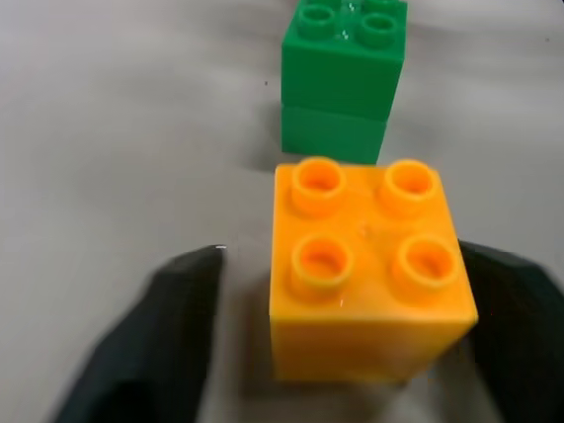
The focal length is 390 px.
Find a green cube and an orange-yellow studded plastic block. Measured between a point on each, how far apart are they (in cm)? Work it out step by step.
Green cube: pixel (344, 45), depth ≈ 10.0 cm
Orange-yellow studded plastic block: pixel (372, 296), depth ≈ 6.8 cm
Gap in the image plane ≈ 6.0 cm
Depth gap = 10.0 - 6.8 = 3.2 cm
Total distance = √(gap in the image plane² + depth gap²) = √(6.0² + 3.2²) = 6.8 cm
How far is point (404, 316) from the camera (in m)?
0.07
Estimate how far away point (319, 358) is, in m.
0.08
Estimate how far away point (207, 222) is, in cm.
11.1
